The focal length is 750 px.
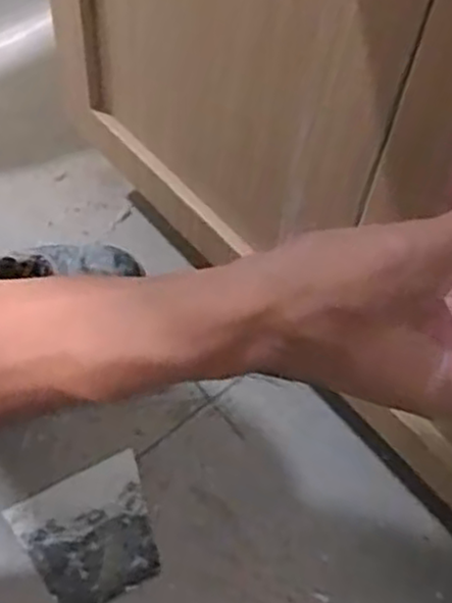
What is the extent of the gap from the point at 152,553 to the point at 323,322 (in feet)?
1.38

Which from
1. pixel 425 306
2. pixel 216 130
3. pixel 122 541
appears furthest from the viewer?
pixel 122 541

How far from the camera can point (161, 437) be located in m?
0.69

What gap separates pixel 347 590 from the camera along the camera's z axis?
62.9 cm

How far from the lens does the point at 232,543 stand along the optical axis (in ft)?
2.12

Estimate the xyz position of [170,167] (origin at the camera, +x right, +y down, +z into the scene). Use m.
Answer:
(-0.048, -0.117, 0.643)

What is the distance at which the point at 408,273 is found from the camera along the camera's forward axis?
0.26m

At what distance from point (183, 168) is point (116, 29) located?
0.13 meters

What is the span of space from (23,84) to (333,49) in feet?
1.88

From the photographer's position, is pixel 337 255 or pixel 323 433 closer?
pixel 337 255

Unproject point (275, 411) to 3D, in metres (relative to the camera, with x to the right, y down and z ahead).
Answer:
(0.044, 0.094, 0.702)

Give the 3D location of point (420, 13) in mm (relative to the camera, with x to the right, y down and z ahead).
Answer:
(90, -131, 329)

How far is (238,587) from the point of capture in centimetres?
62.9

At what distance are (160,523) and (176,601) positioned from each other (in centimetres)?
5.7

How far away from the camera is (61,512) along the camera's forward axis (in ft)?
2.12

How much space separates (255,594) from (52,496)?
17.9cm

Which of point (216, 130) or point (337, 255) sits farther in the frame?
point (216, 130)

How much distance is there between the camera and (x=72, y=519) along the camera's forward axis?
645mm

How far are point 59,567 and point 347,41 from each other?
46.4 centimetres

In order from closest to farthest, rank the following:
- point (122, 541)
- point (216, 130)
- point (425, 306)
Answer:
point (425, 306)
point (216, 130)
point (122, 541)

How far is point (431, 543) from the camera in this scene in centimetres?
65.2

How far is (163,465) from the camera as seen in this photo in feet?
2.21

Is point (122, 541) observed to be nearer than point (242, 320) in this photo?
No
